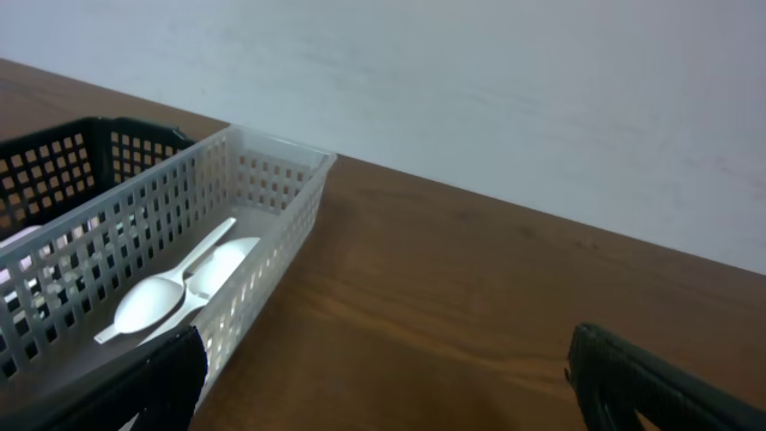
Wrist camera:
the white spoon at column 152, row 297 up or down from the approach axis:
down
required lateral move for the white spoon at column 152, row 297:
left
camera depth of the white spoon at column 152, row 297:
28.7cm
